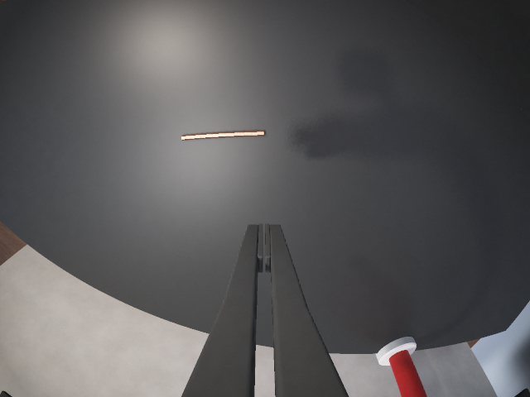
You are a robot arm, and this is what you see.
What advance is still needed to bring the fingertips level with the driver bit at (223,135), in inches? 4.6 in
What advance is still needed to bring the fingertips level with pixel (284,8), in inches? 4.8 in
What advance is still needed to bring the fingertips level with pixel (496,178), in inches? 4.3 in
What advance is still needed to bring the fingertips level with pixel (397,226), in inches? 4.5 in
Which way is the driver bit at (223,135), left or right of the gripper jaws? Left
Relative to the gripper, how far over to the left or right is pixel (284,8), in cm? Right 2.0 cm
